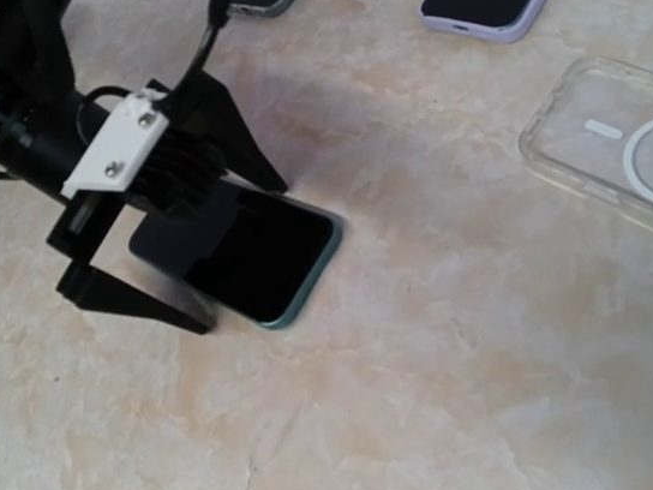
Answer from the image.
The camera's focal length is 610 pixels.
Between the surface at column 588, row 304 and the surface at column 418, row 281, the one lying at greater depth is the surface at column 418, row 281.
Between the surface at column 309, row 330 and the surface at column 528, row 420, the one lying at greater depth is the surface at column 309, row 330.
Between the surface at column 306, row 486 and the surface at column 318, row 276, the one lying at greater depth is the surface at column 318, row 276.
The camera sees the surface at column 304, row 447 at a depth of 28.9 centimetres.
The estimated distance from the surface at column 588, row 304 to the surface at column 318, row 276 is 14.0 centimetres.
